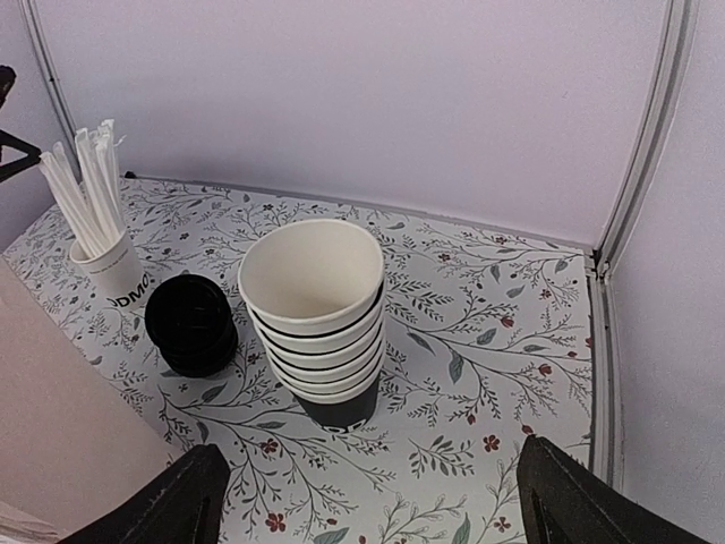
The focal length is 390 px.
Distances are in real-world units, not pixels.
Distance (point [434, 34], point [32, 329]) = 0.493 m
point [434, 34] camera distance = 0.413 m
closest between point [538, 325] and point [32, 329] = Point [32, 329]
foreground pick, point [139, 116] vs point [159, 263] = Point [159, 263]
